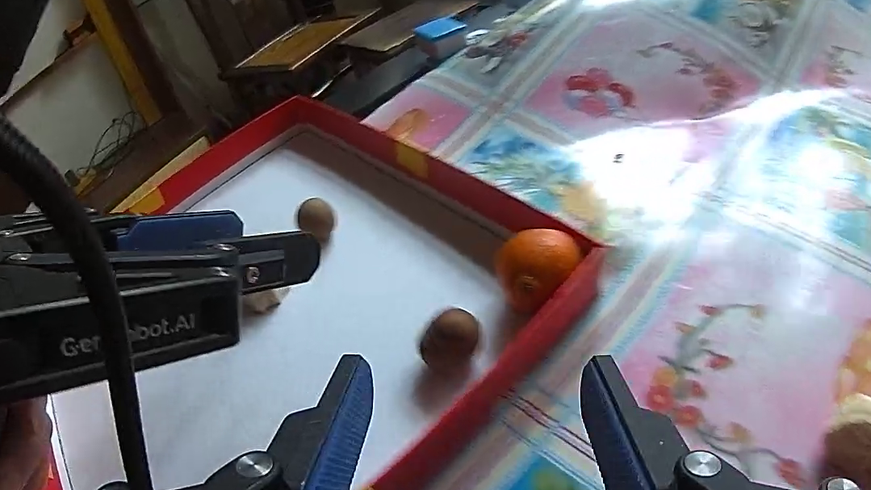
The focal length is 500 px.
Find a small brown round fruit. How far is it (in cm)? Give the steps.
Location: (454, 334)
Edges: (431, 370), (467, 312)
Size in pixels = √((467 − 431)² + (370 − 312)²) = 68 px
Real size ≈ 2.7 cm
Depth = focal length × real size ÷ size in pixels = 500 × 2.7 ÷ 68 = 19.9 cm
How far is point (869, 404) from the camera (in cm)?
12.0
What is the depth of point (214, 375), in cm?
20.5
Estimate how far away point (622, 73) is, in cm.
31.1
